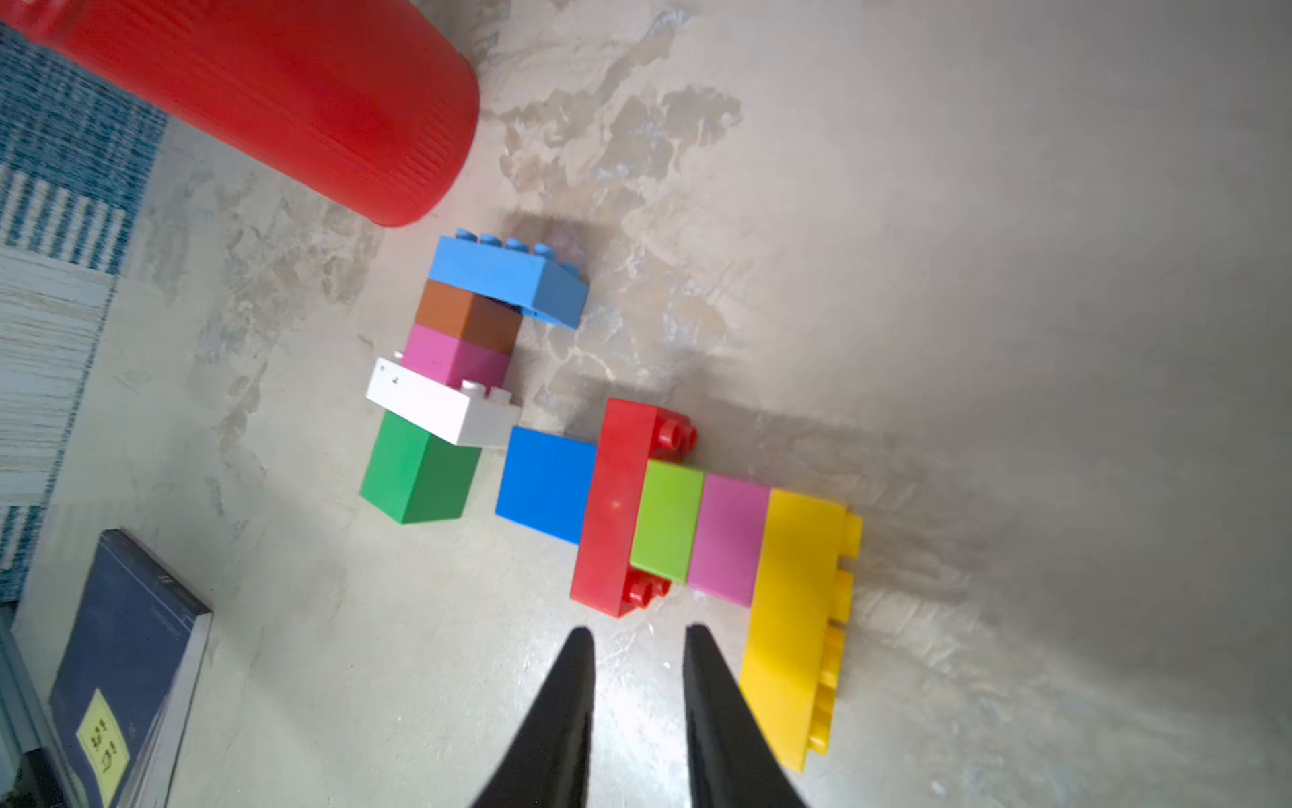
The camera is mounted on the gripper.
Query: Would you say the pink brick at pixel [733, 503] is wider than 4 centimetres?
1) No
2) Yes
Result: 1)
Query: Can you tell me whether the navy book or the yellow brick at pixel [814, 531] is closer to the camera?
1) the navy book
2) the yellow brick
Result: 2)
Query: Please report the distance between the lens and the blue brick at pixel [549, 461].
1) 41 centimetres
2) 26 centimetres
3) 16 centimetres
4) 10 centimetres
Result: 3)
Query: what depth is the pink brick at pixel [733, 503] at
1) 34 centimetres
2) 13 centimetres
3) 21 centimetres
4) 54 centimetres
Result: 2)
